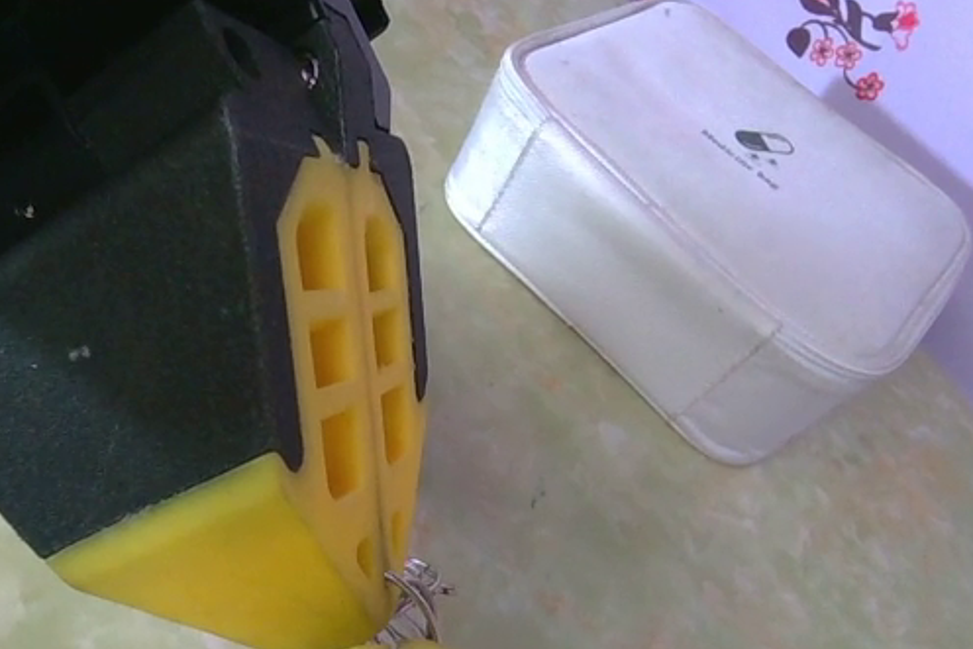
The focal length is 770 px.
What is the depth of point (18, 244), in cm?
8.3
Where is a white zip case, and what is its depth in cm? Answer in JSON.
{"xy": [726, 226], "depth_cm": 38.1}
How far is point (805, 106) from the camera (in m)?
0.476
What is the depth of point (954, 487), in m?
0.468
